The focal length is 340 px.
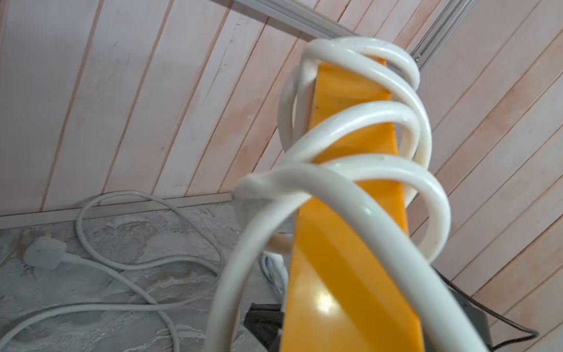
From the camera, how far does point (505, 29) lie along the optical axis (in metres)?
0.639

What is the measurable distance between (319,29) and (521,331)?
69.5cm

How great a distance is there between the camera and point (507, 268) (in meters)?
0.669

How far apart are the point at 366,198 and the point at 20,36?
423mm

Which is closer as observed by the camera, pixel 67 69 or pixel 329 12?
pixel 67 69

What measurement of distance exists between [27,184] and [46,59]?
0.166 metres

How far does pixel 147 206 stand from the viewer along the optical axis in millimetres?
621

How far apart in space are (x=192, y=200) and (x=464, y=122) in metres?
0.588

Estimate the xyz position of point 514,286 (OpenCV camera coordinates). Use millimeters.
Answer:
(492, 222, 660)

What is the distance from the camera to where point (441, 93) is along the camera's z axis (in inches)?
29.29

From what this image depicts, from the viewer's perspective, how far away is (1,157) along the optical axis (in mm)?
455

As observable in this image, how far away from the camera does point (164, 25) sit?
445 mm

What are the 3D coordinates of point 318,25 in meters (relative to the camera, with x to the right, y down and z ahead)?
(0.059, -0.222, 0.527)

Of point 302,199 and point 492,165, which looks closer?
point 302,199

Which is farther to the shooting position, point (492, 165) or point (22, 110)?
point (492, 165)

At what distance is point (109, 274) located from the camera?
511 millimetres

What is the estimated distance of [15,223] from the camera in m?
0.522

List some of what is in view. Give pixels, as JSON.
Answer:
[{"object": "strip", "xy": [347, 287]}]
